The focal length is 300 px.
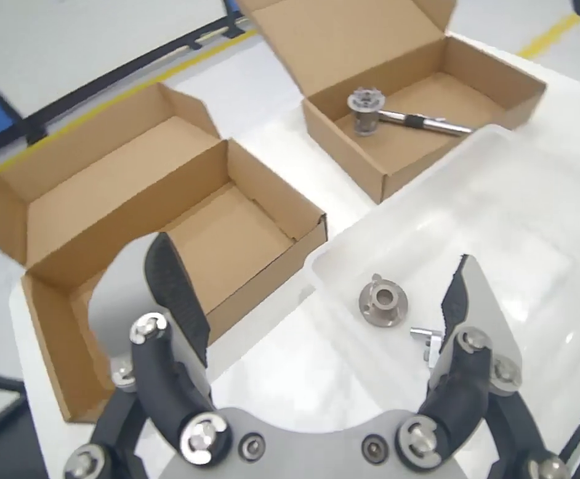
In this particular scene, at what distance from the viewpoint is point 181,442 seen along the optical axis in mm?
61

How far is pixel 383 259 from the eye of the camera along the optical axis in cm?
37.0

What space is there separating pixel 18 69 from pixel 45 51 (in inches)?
6.58

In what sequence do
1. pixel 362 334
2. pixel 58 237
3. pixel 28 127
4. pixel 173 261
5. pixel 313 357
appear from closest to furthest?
pixel 173 261
pixel 362 334
pixel 313 357
pixel 58 237
pixel 28 127

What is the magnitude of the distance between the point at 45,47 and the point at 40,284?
5.980ft

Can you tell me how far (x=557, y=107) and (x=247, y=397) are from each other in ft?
2.165

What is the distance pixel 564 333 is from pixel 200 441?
15.50 inches

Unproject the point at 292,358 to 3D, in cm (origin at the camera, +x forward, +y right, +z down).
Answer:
(32.5, 0.3, 13.2)

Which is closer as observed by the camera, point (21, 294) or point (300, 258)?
point (300, 258)

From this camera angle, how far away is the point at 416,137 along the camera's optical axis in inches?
18.40

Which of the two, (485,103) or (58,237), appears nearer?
(58,237)

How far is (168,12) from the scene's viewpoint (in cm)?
173.6

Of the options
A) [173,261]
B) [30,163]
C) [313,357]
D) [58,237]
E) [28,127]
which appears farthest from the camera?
[28,127]

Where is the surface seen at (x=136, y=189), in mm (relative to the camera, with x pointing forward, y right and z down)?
(447, -231, -75)

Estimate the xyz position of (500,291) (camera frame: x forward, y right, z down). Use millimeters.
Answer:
(327, 244, 61)

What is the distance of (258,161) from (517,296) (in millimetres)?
350

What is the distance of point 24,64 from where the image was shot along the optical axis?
1475mm

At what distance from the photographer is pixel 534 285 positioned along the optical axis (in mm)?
323

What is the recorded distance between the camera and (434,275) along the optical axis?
34.9cm

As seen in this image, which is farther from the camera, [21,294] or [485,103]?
[485,103]

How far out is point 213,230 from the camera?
434 mm

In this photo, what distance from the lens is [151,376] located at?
7.5cm

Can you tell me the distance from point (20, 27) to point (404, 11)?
6.186ft
